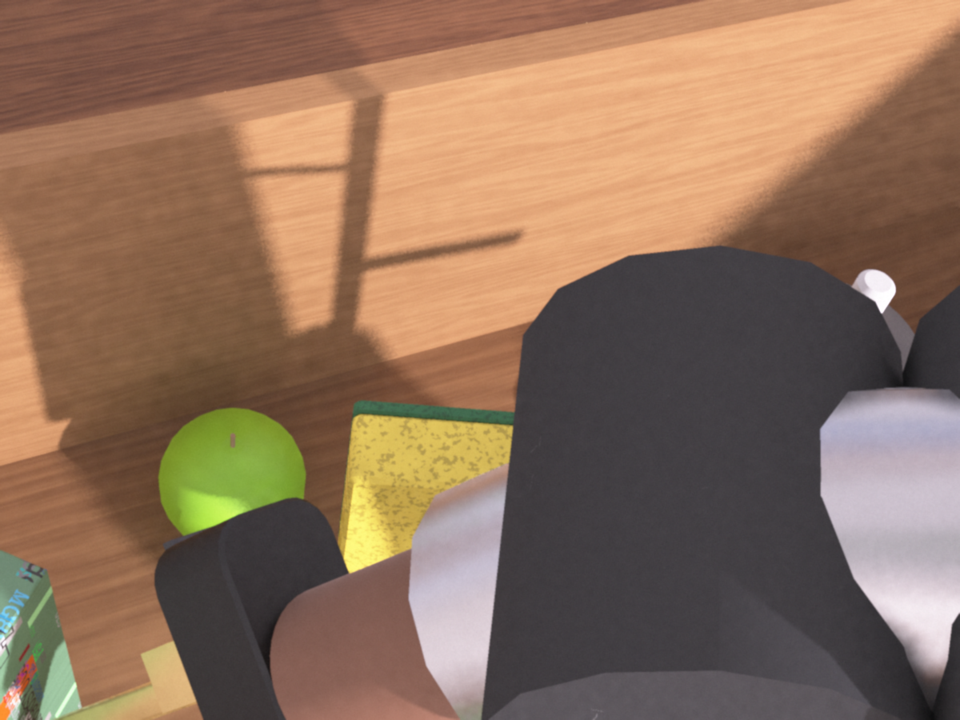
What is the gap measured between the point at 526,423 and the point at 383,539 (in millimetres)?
217

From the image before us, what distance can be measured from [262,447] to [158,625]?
10.9cm

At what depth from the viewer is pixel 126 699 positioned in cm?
49.5

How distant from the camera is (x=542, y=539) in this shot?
12.84 inches

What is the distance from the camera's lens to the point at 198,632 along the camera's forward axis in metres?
0.441

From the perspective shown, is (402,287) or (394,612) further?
(402,287)

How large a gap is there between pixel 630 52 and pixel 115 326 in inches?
11.56

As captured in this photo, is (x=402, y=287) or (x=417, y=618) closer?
(x=417, y=618)

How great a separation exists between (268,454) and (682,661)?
437 millimetres

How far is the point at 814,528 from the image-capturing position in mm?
308

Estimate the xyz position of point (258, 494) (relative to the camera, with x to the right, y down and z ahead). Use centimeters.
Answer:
(-11.3, 6.8, 68.9)

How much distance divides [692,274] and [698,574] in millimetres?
86

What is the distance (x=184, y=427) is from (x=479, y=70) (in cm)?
24.2

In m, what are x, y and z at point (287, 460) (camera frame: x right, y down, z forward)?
(-0.100, 0.052, 0.705)

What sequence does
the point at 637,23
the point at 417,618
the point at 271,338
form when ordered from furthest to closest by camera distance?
the point at 271,338
the point at 637,23
the point at 417,618

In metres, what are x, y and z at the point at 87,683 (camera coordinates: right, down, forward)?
(-0.198, 0.163, 0.684)

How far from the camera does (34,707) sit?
550 millimetres

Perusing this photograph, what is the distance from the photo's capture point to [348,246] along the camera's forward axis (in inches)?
28.08

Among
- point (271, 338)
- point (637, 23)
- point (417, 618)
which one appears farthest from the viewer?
point (271, 338)

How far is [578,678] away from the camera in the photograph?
29.6cm

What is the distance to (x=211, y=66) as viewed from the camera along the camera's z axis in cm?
191.3

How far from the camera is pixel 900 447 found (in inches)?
12.36
